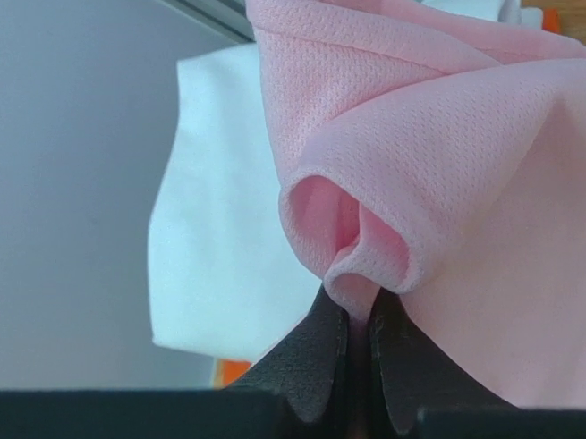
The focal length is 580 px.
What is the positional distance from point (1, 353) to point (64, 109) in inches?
6.82

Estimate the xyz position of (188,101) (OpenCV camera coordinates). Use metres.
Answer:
(-0.062, -0.071, 0.359)

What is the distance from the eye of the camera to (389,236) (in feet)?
0.369

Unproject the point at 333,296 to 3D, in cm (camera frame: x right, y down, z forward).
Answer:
(0.8, 1.5, 11.4)

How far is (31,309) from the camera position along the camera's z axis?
429 mm

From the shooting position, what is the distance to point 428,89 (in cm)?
12.0

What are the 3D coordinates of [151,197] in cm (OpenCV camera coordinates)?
(-11.2, -1.8, 48.4)

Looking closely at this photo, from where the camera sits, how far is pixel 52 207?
17.10 inches

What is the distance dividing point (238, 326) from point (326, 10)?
21.8 centimetres

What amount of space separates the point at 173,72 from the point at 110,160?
0.090 metres

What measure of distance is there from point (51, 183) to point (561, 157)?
0.378m

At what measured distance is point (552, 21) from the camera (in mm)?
320

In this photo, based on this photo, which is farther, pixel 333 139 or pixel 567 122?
pixel 567 122

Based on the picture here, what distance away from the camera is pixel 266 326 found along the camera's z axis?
295 millimetres

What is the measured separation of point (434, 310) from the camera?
0.462 ft

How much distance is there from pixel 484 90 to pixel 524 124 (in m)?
0.012

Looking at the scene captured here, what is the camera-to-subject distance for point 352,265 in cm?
11.2

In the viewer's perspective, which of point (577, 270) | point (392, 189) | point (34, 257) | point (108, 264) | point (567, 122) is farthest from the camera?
point (108, 264)

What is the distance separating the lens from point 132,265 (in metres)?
0.476

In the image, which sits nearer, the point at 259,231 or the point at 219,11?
the point at 259,231

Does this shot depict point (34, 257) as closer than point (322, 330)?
No

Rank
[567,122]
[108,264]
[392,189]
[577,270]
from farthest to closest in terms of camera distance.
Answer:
[108,264]
[577,270]
[567,122]
[392,189]

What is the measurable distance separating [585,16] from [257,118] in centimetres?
19.7
